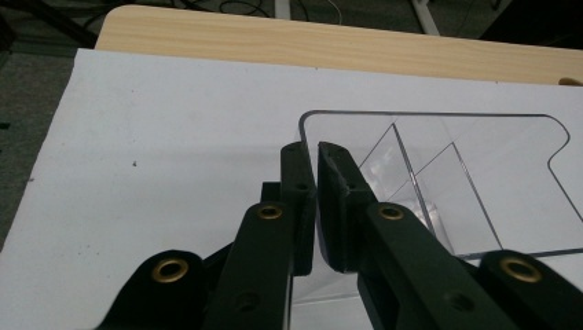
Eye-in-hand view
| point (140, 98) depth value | 23.0 cm. |
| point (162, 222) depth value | 18.7 cm. |
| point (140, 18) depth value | 30.0 cm. |
